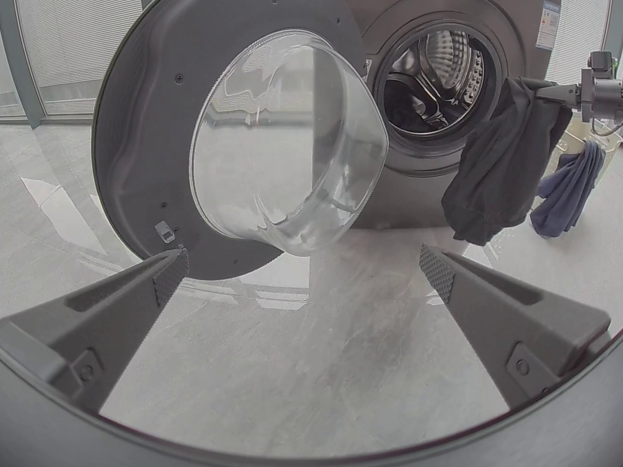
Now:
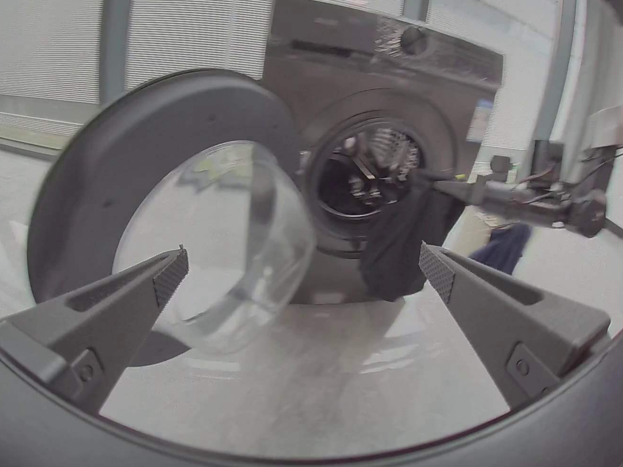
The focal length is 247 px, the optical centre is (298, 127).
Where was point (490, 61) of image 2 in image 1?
out of view
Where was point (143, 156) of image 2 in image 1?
[206, 35]
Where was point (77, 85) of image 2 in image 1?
hidden
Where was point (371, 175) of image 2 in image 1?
[435, 96]
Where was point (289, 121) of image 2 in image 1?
[349, 21]
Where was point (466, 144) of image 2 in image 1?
[536, 51]
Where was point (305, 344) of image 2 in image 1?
[373, 272]
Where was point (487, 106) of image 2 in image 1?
[553, 9]
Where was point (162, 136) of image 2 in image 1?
[224, 15]
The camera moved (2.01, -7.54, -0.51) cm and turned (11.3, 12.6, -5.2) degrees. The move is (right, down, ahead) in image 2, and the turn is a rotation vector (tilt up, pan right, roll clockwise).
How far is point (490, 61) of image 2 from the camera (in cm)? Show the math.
In image 1: out of view, so can't triangulate
Depth by eye ~ 48.9 cm
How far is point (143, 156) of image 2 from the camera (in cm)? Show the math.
In image 1: (206, 35)
Lens distortion: too large to triangulate
Depth by eye ~ 19.5 cm
